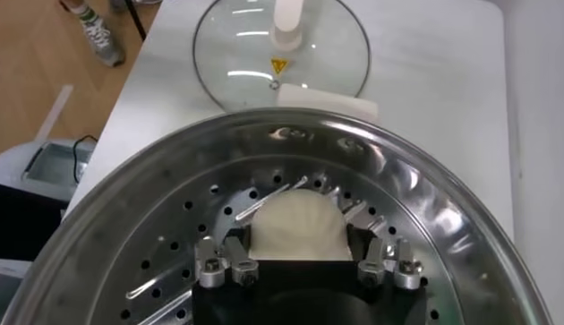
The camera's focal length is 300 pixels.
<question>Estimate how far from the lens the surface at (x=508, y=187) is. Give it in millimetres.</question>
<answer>About 432mm</answer>
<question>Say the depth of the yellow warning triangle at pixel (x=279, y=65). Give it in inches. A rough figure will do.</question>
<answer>About 18in</answer>
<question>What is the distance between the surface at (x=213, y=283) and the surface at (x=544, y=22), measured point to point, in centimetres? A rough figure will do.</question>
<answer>About 61cm</answer>
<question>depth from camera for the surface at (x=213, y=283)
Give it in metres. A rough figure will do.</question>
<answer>About 0.14m</answer>
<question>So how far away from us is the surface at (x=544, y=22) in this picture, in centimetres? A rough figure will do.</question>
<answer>About 46cm</answer>
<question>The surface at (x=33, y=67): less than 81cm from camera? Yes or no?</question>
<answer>No</answer>
